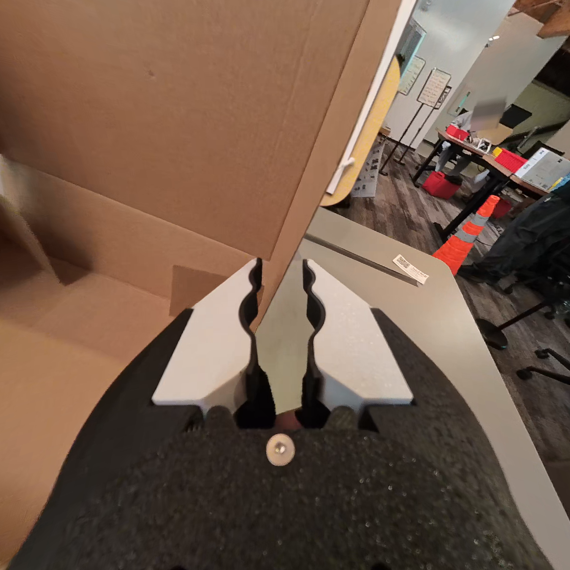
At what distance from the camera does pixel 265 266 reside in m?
0.239

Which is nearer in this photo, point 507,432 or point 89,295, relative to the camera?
point 89,295

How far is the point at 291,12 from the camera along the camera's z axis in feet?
0.399

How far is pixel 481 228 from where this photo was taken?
4.917 feet

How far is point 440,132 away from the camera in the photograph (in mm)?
3431

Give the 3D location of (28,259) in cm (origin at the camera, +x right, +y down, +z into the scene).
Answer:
(-30.8, -3.1, 28.8)

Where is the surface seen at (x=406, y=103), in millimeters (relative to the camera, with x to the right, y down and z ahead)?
(2488, -3721, 4894)

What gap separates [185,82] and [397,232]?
2563 millimetres

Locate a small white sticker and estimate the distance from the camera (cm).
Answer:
[411, 269], 58.7 cm

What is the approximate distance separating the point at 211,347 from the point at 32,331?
283 millimetres

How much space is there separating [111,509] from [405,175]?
4.928 m

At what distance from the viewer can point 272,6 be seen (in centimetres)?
12.2

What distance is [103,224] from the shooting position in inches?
9.95

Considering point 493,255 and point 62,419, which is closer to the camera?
point 62,419

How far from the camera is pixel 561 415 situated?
4.596ft

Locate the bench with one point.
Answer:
(385, 308)

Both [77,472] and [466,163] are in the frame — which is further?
[466,163]

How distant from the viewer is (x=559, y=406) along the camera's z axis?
144.8 centimetres

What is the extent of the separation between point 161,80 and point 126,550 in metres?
0.219
